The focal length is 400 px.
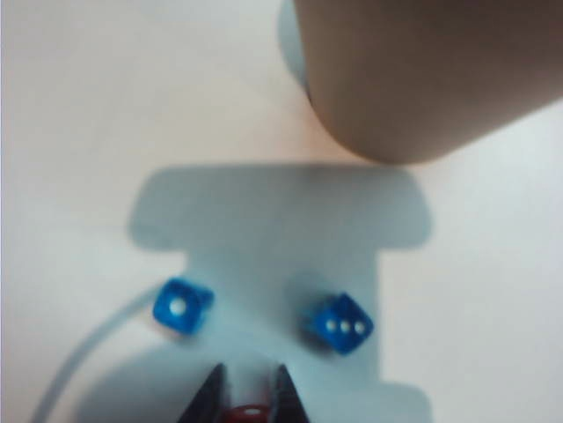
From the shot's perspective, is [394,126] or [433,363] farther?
[433,363]

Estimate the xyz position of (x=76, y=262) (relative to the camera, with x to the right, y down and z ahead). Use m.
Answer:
(-0.060, 0.015, 0.114)

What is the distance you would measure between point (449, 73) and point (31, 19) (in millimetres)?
132

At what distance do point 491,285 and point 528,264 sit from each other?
12 millimetres

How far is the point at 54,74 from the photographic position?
0.123 m

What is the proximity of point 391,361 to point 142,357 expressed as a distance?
0.222ft

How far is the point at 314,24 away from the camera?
0.064 meters

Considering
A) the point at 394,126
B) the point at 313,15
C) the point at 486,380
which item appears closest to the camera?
the point at 313,15

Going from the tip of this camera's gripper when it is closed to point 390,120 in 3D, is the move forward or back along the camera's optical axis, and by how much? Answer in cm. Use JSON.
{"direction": "back", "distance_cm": 1.7}

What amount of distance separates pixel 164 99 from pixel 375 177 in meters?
0.067

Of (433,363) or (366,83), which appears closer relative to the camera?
(366,83)

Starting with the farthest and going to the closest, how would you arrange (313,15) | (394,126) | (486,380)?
(486,380) → (394,126) → (313,15)

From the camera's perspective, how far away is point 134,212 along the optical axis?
11.6 cm

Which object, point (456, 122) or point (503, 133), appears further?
point (503, 133)

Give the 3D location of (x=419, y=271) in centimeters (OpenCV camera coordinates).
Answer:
(3.7, 1.7, 11.2)

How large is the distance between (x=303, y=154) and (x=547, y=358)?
3.42 inches

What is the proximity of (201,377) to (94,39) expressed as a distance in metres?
0.105

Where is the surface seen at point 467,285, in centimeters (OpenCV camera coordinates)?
(5.0, 2.1, 11.1)

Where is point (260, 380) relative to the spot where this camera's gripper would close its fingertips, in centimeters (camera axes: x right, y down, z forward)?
(0.2, 0.9, 1.2)

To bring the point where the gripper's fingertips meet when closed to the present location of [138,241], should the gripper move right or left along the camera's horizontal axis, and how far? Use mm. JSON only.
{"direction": "left", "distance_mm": 33}

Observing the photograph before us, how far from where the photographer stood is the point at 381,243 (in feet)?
0.371

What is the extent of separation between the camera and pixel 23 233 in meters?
0.115

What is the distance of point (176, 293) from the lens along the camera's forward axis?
0.100m

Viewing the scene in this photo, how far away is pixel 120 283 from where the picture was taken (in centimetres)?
11.3

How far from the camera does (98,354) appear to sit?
0.361 feet

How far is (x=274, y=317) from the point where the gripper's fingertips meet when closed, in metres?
0.018

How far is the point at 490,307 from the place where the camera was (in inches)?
4.34
